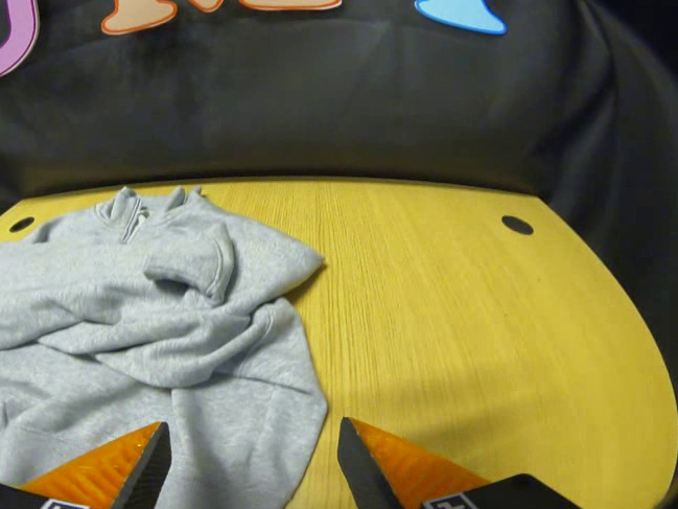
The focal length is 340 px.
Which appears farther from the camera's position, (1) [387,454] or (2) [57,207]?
(2) [57,207]

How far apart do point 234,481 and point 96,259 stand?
0.313m

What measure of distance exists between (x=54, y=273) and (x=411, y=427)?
15.82 inches

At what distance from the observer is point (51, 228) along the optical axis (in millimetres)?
377

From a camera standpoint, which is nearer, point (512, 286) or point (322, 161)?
point (512, 286)

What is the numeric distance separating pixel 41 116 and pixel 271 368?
633 mm

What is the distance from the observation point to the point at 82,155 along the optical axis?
1.537 ft

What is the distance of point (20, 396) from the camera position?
16.1 centimetres

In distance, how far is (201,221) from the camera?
39.6 cm

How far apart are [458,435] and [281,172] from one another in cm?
51.6

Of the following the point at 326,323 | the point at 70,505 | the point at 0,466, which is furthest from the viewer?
the point at 326,323

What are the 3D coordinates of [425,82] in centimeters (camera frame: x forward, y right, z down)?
(47.5, 16.1, -31.9)

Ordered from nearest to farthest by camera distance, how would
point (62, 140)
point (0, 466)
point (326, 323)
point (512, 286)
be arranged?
point (0, 466)
point (326, 323)
point (512, 286)
point (62, 140)

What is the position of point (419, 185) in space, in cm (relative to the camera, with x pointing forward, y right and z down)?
(58.9, 15.0, -14.1)

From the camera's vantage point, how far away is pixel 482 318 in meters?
0.317

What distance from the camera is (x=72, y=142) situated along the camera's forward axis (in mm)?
445

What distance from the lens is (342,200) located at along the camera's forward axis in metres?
0.518

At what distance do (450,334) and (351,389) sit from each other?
115 millimetres

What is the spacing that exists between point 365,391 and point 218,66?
528mm

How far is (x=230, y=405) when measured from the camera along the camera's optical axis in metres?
0.212

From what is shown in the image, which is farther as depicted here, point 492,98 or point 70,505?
point 492,98

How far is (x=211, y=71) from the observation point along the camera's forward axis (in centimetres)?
42.9

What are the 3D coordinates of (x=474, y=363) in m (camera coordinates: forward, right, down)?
(0.268, 0.126, 0.102)
